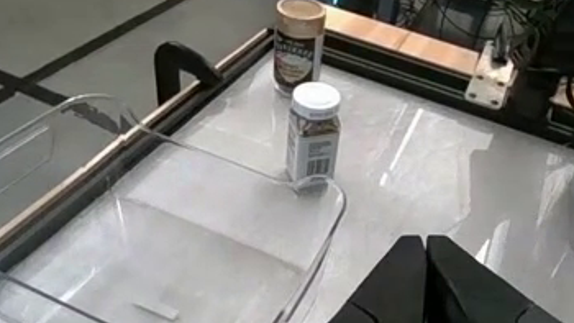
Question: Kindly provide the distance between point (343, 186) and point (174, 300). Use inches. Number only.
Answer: 8.3

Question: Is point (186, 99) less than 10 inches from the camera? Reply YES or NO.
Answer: NO

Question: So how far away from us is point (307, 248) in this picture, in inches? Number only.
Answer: 20.0

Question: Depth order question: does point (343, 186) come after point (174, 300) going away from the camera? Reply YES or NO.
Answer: YES

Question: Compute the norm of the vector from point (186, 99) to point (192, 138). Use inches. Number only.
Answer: 2.4

